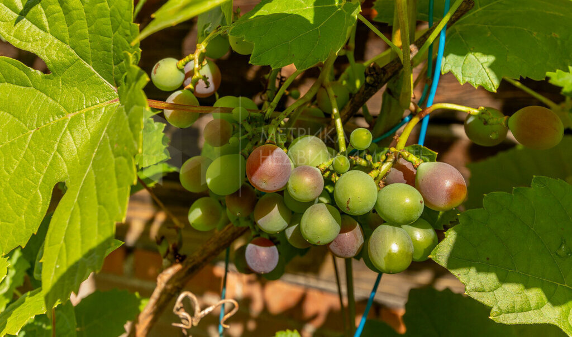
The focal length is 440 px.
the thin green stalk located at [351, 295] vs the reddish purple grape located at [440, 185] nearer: The reddish purple grape
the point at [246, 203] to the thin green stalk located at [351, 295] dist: 0.076 metres
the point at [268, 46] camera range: 0.145 metres
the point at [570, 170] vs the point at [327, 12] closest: The point at [327, 12]
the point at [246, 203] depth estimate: 0.160 metres
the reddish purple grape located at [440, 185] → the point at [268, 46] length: 0.071 metres
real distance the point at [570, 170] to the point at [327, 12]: 0.142 metres
